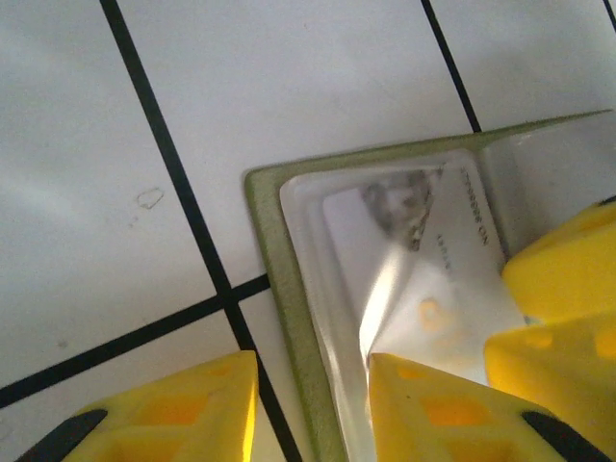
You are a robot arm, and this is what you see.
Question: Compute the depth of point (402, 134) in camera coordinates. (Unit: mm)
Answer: Approx. 120 mm

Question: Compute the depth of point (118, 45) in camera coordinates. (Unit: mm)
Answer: Approx. 94 mm

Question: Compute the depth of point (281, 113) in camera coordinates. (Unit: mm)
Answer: Approx. 107 mm

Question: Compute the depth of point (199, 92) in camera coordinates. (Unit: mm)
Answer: Approx. 100 mm

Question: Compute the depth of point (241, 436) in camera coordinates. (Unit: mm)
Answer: Approx. 77 mm

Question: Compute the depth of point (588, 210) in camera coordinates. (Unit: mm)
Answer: Approx. 115 mm

